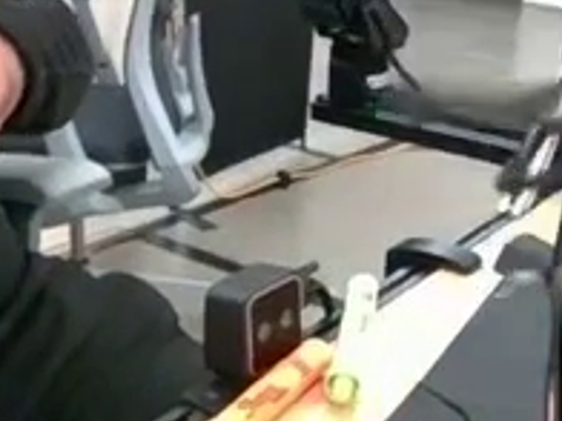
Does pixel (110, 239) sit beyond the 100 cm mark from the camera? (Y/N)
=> Y
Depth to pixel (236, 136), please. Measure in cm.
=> 302.9 cm
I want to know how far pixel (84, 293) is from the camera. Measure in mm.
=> 869 mm
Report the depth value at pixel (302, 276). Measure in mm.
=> 490 mm
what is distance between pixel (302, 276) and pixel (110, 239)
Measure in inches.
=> 86.0 in
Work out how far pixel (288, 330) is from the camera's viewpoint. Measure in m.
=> 0.476 m
